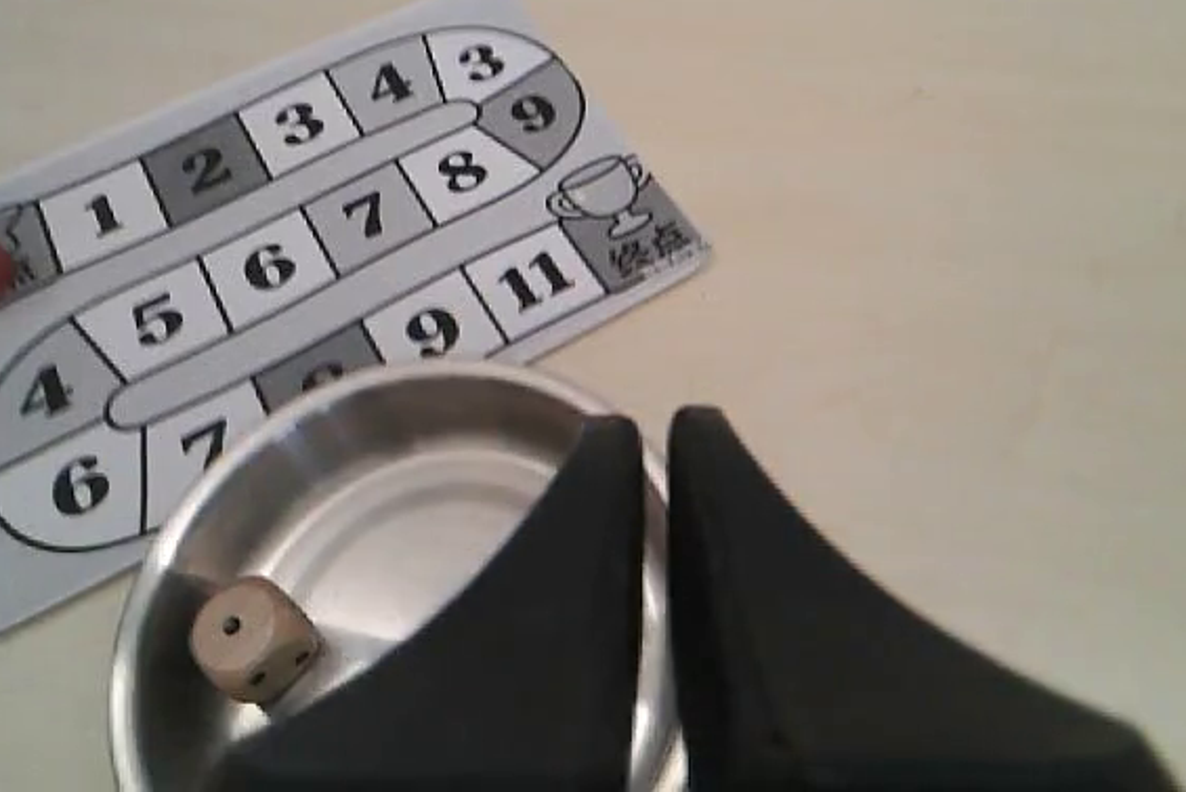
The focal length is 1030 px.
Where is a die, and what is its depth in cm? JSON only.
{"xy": [250, 641], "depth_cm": 32.2}
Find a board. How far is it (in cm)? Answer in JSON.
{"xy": [282, 248], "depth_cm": 44.5}
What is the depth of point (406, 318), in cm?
42.2
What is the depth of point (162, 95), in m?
0.500
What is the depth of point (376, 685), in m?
0.064
